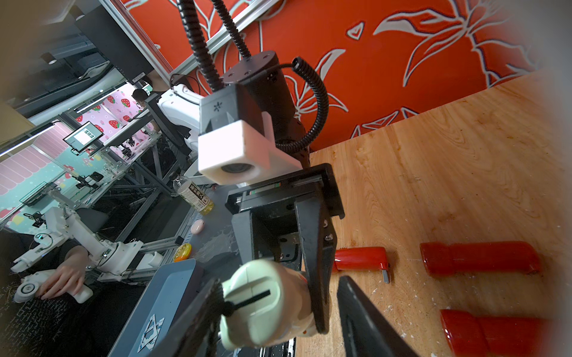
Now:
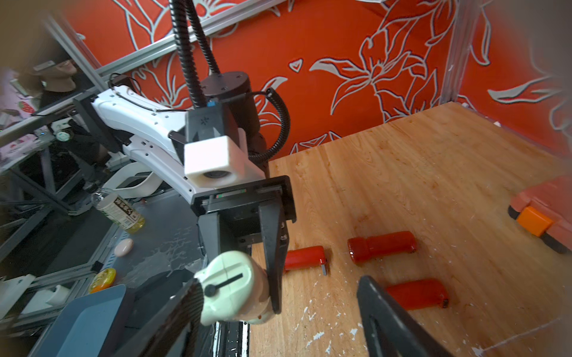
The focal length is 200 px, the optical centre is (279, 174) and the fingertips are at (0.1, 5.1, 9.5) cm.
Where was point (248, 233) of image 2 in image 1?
[289, 232]
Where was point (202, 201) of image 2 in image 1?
[236, 199]
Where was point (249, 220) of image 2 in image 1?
[287, 218]
